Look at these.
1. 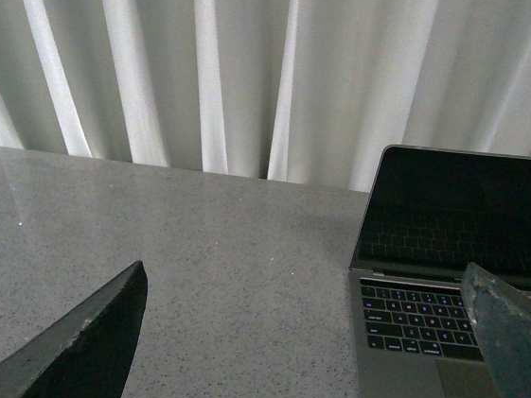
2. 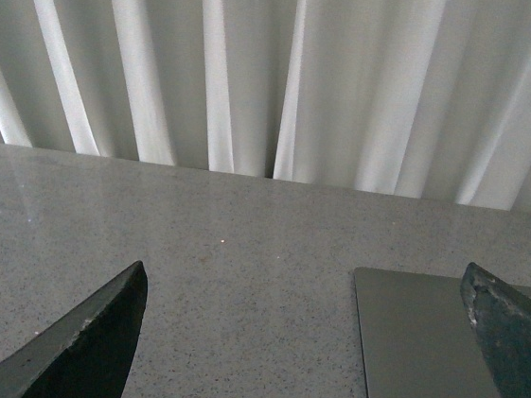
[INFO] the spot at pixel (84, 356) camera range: 71 mm
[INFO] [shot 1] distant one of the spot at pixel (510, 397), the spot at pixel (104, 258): The spot at pixel (104, 258)
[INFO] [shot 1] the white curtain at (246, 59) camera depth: 607 mm
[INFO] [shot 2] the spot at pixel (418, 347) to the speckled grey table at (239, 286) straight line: 220 mm
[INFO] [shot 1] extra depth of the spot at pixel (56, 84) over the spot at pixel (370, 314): 239 mm
